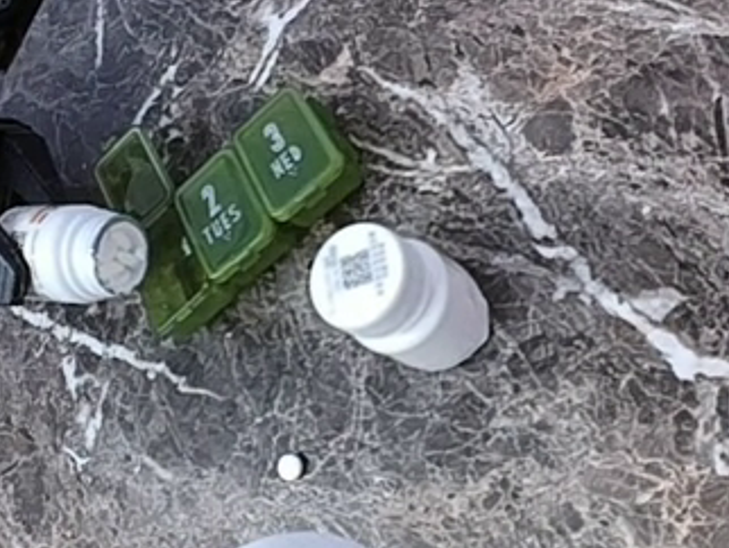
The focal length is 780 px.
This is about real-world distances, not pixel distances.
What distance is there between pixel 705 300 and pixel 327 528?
125 millimetres

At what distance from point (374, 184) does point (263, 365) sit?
6.9 cm

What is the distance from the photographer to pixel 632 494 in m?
0.180

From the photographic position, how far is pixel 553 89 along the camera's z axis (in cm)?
21.7

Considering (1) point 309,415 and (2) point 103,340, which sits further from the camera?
(2) point 103,340

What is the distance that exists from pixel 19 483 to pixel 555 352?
9.36 inches

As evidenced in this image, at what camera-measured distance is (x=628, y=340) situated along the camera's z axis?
7.47 inches

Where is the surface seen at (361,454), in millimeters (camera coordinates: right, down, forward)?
(-1, 53, 224)

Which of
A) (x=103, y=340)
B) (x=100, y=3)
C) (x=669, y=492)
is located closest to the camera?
(x=669, y=492)

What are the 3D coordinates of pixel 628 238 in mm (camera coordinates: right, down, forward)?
(69, -8, 196)

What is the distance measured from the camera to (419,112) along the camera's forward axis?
0.241 m

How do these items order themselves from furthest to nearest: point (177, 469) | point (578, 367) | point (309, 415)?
point (177, 469) > point (309, 415) > point (578, 367)

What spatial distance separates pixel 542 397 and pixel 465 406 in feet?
0.074

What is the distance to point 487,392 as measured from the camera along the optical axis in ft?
0.681

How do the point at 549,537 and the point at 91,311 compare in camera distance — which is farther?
the point at 91,311

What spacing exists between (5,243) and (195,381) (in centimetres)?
8.1

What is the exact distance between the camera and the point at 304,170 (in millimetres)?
227

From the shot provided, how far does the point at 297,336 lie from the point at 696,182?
12.9 centimetres

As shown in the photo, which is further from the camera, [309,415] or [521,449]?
[309,415]

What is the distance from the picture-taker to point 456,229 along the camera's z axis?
0.738 ft

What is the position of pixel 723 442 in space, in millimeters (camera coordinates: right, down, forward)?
(86, 41, 171)

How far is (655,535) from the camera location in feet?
0.570

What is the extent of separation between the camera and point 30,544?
0.969ft
